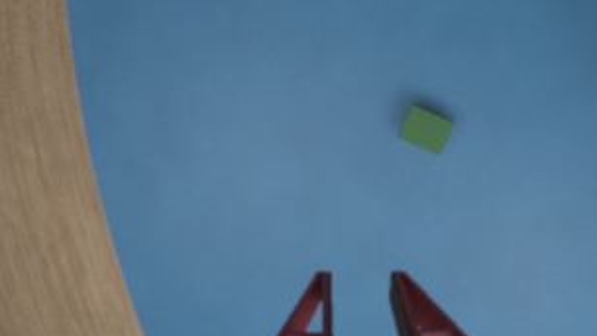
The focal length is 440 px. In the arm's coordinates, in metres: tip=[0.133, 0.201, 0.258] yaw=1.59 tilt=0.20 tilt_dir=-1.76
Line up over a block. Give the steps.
Block: pixel (425, 128)
Going straight down, the gripper lands at: (397, 135)
Gap right in the image ≈ 0.024 m
Gap up in the image ≈ 0.009 m
Image right, in the arm's axes = (cos(yaw), sin(yaw)) = (cos(1.59), sin(1.59)) = (-0.019, 1.000)
Image up, in the arm's axes = (-sin(yaw), cos(yaw)) = (-1.000, -0.019)
Move = gap right × image right + gap up × image up = 0.024 × (-0.019, 1.000) + 0.009 × (-1.000, -0.019) = (-0.009, 0.024) m
New position = tip + move = (0.133, 0.201) + (-0.009, 0.024) = (0.124, 0.225) m
Length of the move = √((-0.009)² + 0.024²) = 0.026 m
Already lined up (within 0.02 m)? 0.026 ≥ 0.02, so no
